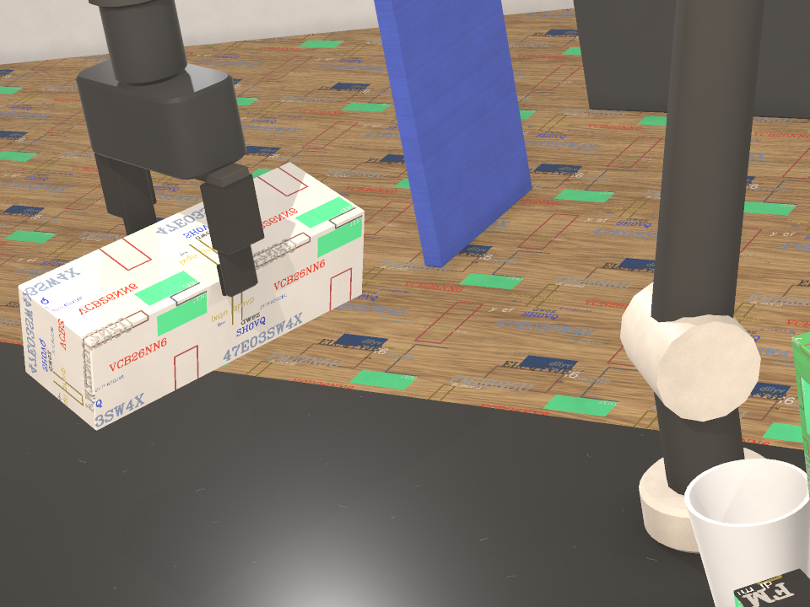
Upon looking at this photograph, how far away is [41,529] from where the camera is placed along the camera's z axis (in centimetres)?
160.7

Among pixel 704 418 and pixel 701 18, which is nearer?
pixel 701 18

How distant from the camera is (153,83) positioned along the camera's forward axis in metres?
1.223

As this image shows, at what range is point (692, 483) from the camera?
51.66 inches

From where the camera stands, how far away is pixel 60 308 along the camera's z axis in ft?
4.025

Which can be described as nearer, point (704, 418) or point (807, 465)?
point (807, 465)

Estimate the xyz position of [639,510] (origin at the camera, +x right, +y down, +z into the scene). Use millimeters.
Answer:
(166, 146, 1478)

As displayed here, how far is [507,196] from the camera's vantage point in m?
3.867

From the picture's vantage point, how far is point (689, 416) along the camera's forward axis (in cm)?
136.9

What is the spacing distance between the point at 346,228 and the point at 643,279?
224.2 centimetres

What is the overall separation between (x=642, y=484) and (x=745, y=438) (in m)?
1.580

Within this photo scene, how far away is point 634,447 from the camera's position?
5.110 feet

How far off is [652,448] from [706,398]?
0.191 meters

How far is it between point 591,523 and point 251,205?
1.284 ft

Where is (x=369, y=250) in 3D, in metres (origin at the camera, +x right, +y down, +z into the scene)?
(-0.064, -0.096, 3.826)

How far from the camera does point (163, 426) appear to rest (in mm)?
1724

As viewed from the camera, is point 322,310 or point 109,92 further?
point 322,310

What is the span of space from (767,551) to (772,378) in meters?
1.895

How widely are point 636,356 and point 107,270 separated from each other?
0.363m

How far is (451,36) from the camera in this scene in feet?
11.987

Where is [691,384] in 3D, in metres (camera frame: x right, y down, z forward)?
(0.186, 0.053, 1.360)
